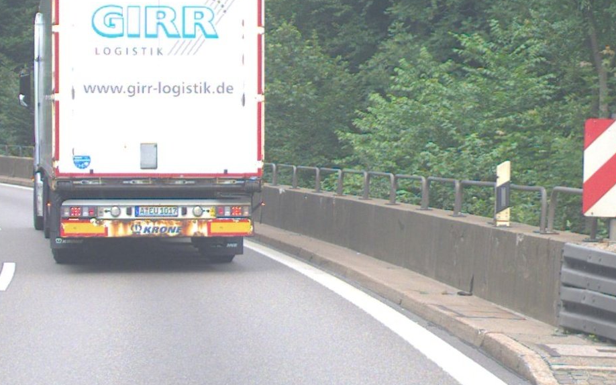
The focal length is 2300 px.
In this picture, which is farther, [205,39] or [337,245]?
[337,245]

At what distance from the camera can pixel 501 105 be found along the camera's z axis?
2100 inches

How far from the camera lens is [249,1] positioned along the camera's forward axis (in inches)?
1060

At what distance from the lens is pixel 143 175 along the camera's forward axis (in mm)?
26817

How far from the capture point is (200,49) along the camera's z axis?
2689 cm

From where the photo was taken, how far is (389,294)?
24095 millimetres

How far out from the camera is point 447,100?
53.8 m

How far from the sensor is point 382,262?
94.1ft

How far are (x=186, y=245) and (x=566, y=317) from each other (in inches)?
423

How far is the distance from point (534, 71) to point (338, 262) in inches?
995

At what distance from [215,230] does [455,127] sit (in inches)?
969

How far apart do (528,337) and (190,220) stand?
10241 millimetres

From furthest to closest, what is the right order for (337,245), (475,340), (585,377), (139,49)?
(337,245) > (139,49) > (475,340) > (585,377)

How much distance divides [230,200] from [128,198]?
1.21 m

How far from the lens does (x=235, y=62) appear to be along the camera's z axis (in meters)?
26.9

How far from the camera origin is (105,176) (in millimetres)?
26831

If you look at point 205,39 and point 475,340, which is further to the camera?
point 205,39

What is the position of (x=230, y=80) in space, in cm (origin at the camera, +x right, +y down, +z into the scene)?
(-91, -131, 2696)

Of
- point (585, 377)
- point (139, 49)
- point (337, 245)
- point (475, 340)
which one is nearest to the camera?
point (585, 377)

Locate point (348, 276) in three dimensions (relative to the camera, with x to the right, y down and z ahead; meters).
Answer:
(0.49, 0.99, 27.38)

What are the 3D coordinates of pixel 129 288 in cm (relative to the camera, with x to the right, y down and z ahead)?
(-196, 105, 2530)

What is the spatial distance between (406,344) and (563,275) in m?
1.47
